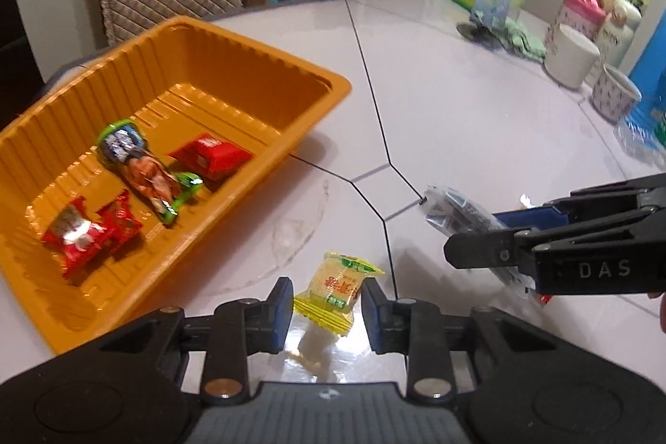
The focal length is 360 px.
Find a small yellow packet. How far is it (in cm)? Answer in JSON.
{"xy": [328, 301], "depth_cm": 15.5}
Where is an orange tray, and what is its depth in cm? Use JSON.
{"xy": [189, 78], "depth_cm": 34.5}
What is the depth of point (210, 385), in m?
0.060
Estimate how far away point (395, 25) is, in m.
0.509
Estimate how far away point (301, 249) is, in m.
0.258
